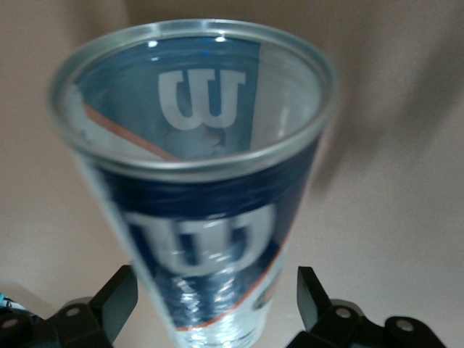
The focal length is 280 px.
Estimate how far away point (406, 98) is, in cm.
11.2
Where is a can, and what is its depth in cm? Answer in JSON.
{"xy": [192, 119], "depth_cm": 12.5}
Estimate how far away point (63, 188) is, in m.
0.192
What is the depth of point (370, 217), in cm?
16.8
